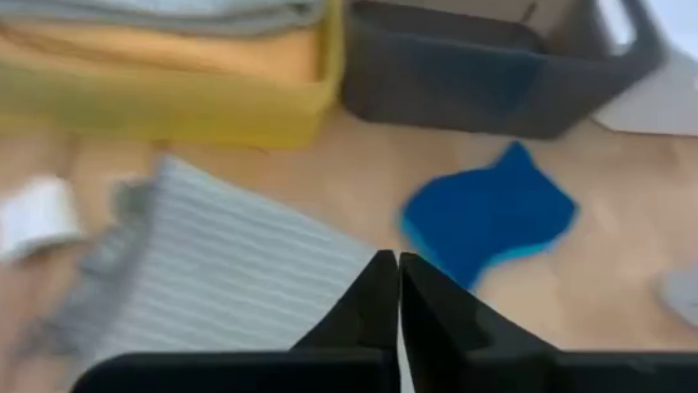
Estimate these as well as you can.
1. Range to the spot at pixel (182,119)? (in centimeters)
Roughly 22.8 cm.
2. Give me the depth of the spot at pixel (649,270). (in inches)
Roughly 10.2 in.
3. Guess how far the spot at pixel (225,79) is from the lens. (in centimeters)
Roughly 20.3 cm.
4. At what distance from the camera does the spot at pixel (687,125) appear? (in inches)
Roughly 11.9 in.
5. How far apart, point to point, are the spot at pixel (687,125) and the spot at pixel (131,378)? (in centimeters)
Roughly 39.3 cm.
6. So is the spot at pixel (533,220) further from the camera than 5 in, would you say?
Yes.
